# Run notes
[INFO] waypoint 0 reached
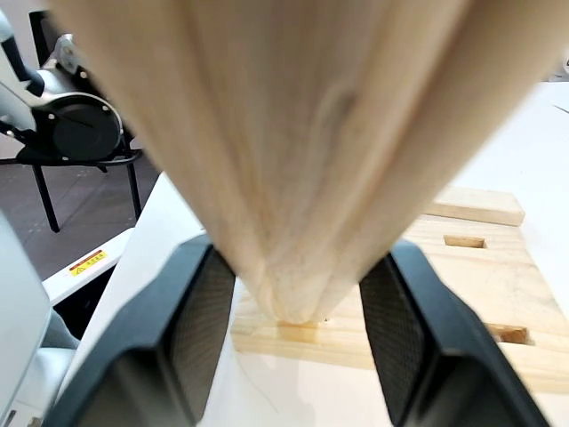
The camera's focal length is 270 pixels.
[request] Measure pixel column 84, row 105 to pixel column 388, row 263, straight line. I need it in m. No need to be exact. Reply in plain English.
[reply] About 0.29 m apart.
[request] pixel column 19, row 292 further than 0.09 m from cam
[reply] yes
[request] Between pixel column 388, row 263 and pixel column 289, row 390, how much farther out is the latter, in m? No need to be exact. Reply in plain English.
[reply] About 0.11 m further away.
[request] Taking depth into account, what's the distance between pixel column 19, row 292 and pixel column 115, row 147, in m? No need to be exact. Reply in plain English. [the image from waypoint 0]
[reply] Around 0.16 m, point to point.
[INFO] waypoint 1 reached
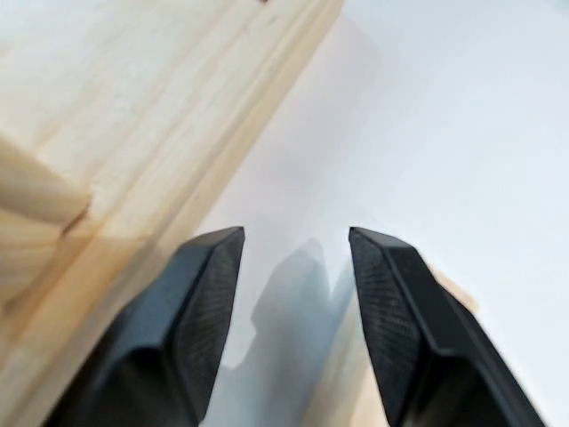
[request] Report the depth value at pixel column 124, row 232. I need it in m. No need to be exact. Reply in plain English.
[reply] Pixel column 124, row 232 sits about 0.08 m away.
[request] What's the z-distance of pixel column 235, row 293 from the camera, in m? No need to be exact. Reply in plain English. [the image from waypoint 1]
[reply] Looks like 0.09 m.
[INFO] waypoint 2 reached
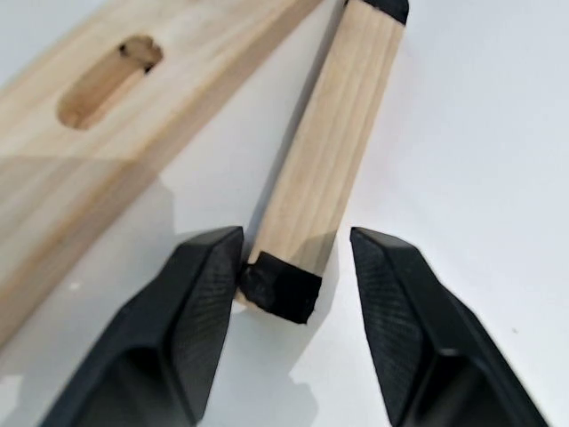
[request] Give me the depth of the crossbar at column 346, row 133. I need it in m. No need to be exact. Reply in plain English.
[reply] It's about 0.11 m away.
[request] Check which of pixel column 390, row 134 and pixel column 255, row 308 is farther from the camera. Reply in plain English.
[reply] Pixel column 390, row 134, it's more distant.
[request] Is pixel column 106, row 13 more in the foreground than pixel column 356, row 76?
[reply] yes
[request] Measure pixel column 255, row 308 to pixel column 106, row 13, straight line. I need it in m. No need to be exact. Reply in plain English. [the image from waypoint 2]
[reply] Best guess: 0.11 m.
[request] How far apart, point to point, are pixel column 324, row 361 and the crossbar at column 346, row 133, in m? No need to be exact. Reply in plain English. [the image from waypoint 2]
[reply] approx 0.08 m
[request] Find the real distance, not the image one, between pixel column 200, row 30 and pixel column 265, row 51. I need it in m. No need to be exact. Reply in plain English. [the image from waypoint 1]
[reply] Looks like 0.03 m.
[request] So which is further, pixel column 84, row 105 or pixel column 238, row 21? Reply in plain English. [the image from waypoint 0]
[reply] I'd go with pixel column 84, row 105.
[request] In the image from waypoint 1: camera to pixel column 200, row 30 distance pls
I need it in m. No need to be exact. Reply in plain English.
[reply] Depth: 0.11 m.
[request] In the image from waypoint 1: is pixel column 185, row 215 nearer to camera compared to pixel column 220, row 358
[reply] no
